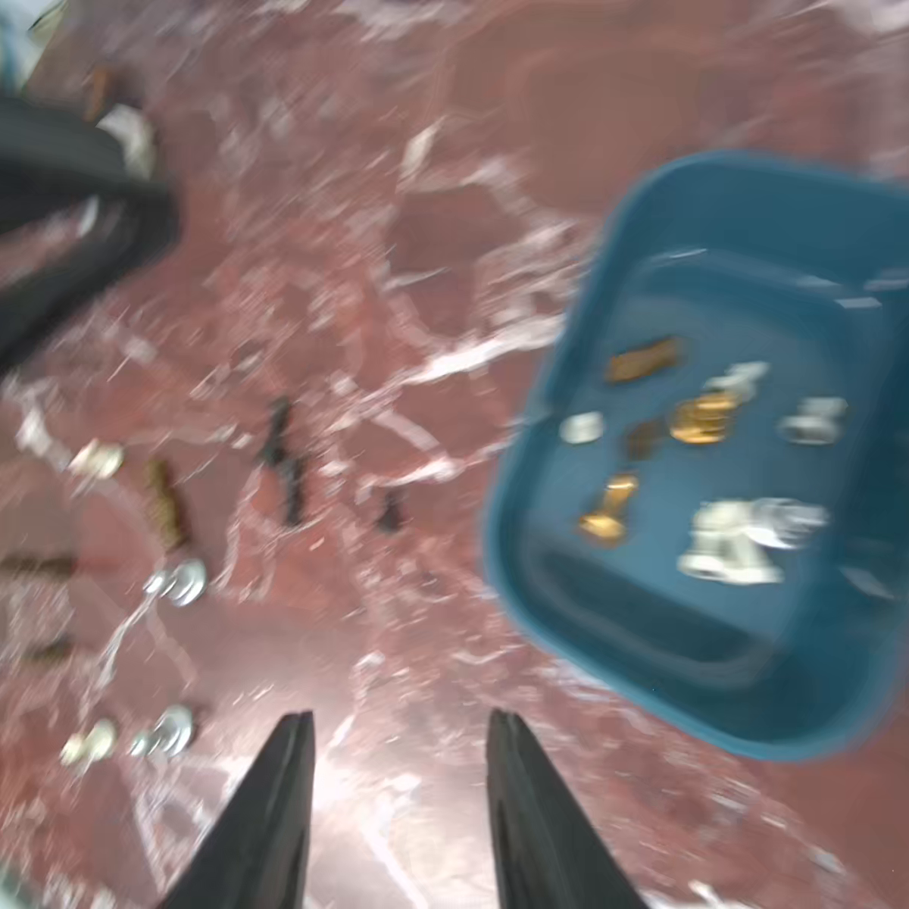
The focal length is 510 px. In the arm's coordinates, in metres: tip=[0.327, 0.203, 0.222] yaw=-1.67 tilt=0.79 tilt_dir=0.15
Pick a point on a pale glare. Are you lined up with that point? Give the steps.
Pale glare: at (365, 780)
Going straight down, the gripper lands at: (488, 656)
Error right in the picture ~ -0.073 m
Error up in the picture ~ -0.066 m
Picture right, in the arm's axes = (cos(yaw), sin(yaw)) = (cos(-1.67), sin(-1.67)) = (-0.099, -0.995)
Picture up, in the arm's axes = (-sin(yaw), cos(yaw)) = (0.995, -0.099)
Move = error right * picture right + error up * picture up = -0.073 * (-0.099, -0.995) + (-0.066) * (0.995, -0.099) = (-0.058, 0.079) m
New position = tip + move = (0.327, 0.203) + (-0.058, 0.079) = (0.269, 0.282) m
Distance to move = sqrt((-0.058)**2 + 0.079**2) = 0.098 m
Lined up (within 0.02 m)? 0.098 >= 0.02, so no
